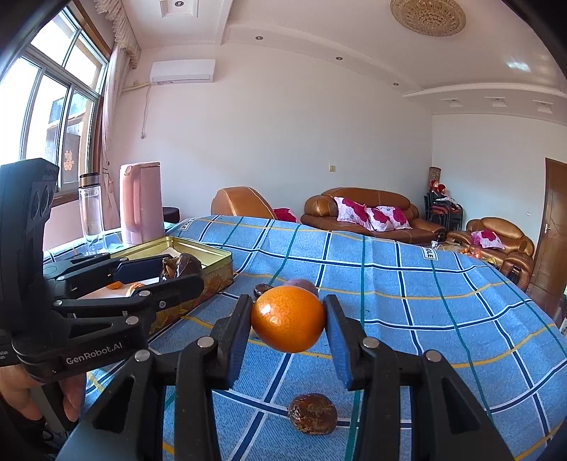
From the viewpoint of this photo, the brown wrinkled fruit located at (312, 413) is 0.12 metres away.
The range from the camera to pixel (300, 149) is 2.65 metres.
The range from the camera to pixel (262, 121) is 2.38 metres.
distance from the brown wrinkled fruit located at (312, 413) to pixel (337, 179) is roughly 3.10 metres
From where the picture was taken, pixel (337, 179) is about 2.96 metres away.
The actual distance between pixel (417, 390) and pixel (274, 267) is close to 0.37 metres.
